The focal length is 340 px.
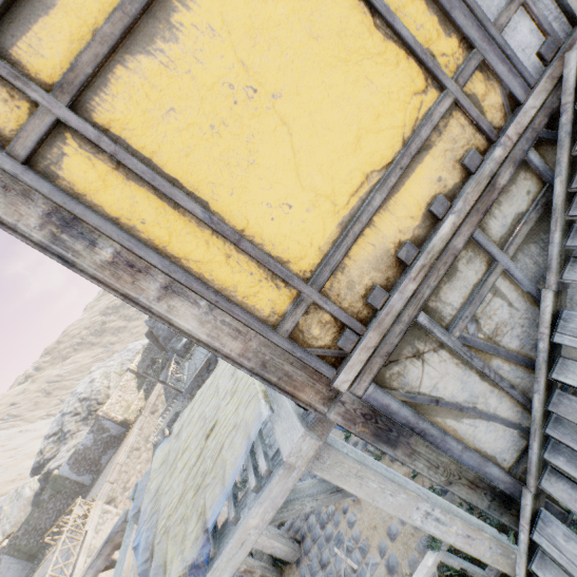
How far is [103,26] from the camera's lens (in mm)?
1844

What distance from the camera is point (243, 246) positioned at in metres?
2.16

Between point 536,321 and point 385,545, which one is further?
point 385,545

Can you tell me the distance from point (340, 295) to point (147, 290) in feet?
4.15

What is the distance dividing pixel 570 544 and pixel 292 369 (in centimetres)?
269

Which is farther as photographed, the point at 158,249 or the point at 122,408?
the point at 122,408

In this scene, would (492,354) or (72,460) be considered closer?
(492,354)

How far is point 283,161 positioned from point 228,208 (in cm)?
47

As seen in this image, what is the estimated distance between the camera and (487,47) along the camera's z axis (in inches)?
92.7

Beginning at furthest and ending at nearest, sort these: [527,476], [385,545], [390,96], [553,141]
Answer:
[385,545], [527,476], [553,141], [390,96]

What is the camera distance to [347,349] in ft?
7.93

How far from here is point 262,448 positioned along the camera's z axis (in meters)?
2.86

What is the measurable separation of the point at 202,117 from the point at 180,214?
1.93 ft

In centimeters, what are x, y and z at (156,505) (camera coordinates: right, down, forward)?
(-149, 247, 395)

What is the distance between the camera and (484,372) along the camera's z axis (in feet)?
8.88

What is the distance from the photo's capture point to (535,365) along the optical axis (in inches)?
113

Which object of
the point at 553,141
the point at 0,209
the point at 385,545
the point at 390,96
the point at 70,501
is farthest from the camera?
the point at 70,501

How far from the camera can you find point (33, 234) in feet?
6.35

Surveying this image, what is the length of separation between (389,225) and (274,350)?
122cm

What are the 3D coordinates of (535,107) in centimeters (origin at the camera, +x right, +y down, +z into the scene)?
(190, -140, 249)

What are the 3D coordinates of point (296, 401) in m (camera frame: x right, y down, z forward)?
(0.07, 0.81, 2.43)

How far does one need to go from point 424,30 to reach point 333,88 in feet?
2.63

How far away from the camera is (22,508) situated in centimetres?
3256
